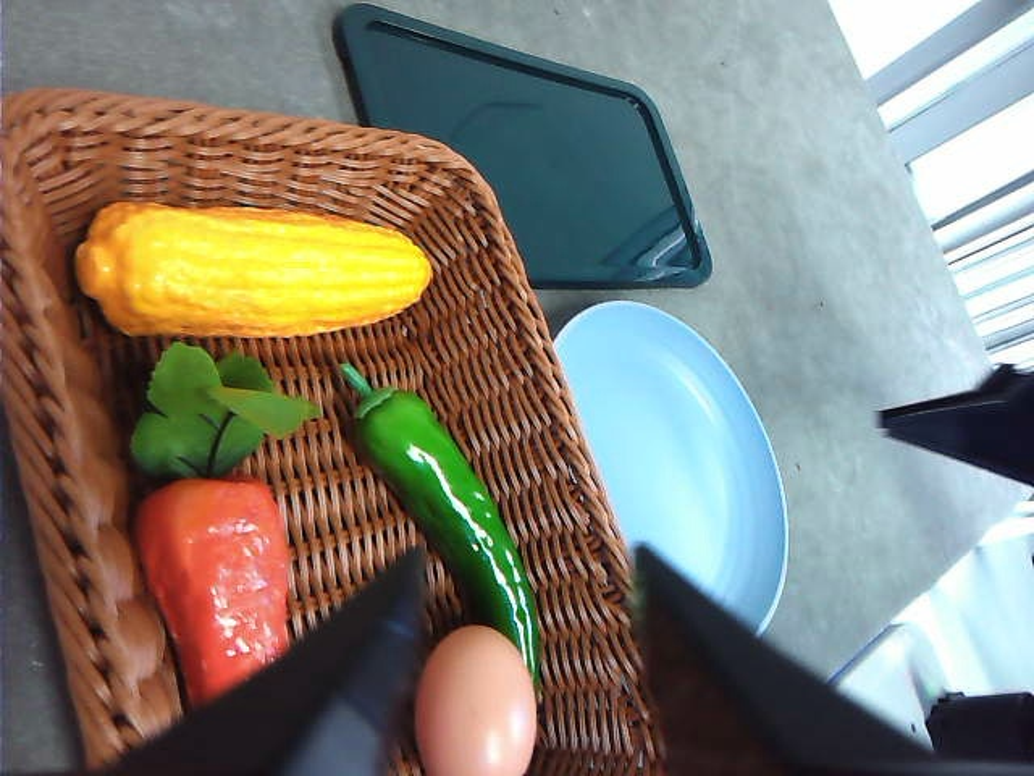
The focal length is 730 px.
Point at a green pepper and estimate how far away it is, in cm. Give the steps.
Position in the image: (445, 503)
Endpoints: (427, 535), (490, 493)
Span in the image = √((490 − 427)² + (535 − 493)²) = 76 px
Physical span ≈ 3.1 cm
Distance from the camera = focal length × physical span / span in the image = 730 × 3.1 / 76 = 29.8 cm
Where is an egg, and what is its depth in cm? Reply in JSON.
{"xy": [475, 704], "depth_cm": 25.1}
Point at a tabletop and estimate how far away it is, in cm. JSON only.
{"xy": [776, 177], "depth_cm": 69.7}
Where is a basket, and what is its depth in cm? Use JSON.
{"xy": [485, 332], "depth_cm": 32.9}
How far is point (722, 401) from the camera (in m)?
0.48
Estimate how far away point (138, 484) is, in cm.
23.1
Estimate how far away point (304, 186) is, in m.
0.29
